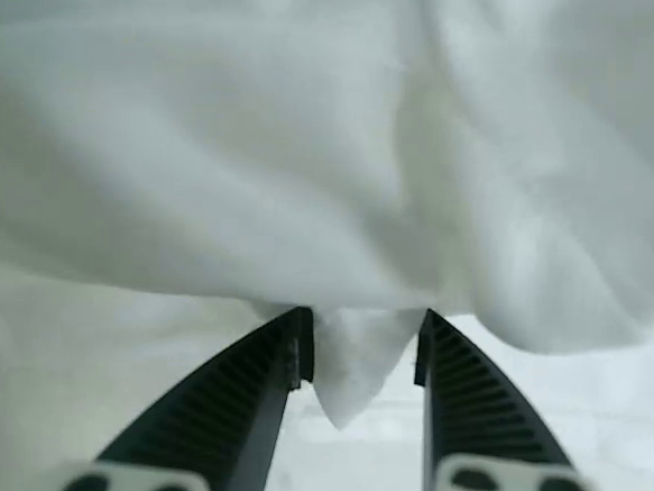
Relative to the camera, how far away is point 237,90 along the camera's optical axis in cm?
10.5

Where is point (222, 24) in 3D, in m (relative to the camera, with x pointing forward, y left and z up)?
(0.100, 0.020, 0.043)

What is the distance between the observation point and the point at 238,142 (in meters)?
0.111

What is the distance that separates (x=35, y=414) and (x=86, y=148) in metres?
0.094

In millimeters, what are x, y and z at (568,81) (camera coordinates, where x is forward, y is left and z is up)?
(100, -48, 32)

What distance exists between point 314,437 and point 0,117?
0.117m

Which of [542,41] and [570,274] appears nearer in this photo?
[542,41]

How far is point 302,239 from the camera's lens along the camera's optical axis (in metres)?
0.121

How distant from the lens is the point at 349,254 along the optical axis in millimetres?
122

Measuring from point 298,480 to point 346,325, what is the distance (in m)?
0.065

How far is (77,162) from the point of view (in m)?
0.115

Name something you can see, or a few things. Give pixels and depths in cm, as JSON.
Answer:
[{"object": "white shirt", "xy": [305, 153], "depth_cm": 11.1}]

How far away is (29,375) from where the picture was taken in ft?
0.494

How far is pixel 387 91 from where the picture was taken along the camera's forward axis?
0.341ft

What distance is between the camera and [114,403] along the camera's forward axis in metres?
0.154

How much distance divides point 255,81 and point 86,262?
0.064 metres

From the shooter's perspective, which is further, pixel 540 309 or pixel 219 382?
pixel 540 309
